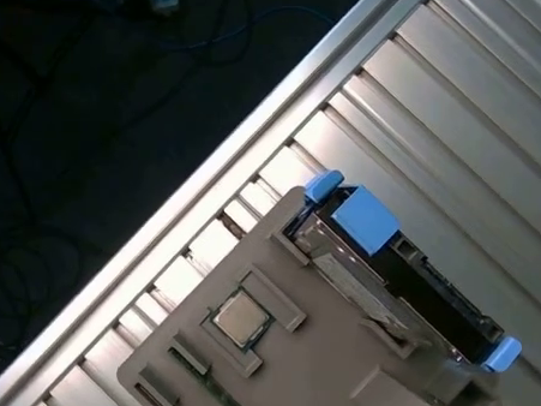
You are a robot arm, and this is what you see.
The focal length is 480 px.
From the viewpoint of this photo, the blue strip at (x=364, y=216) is 21 cm away.
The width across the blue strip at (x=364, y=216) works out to 3 cm.
